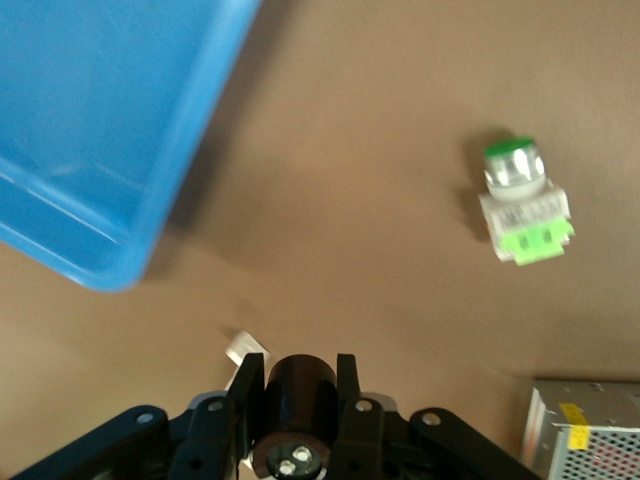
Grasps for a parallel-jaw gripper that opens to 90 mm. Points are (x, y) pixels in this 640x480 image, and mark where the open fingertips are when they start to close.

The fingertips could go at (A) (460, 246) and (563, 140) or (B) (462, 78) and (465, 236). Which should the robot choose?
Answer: A

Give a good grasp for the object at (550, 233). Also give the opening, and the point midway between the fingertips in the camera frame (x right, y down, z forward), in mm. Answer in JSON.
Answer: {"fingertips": [[460, 209], [569, 177]], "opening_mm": 58, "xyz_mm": [106, -28, 215]}

